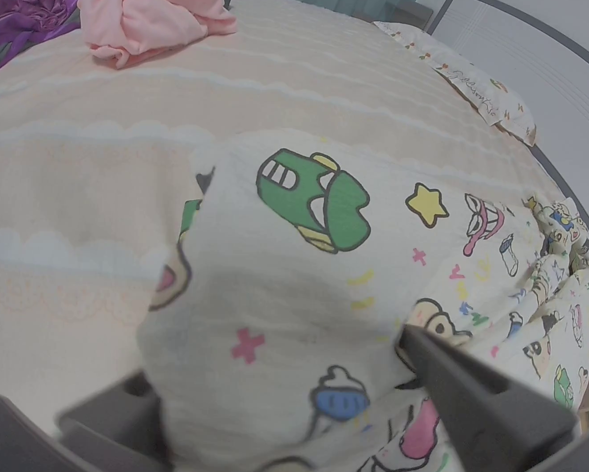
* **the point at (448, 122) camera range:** 284 mm
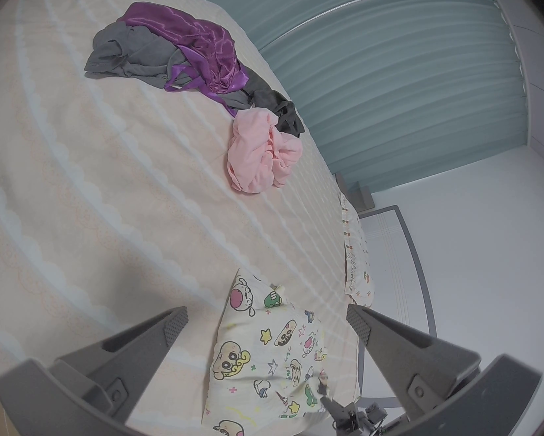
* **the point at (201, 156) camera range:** 250 mm
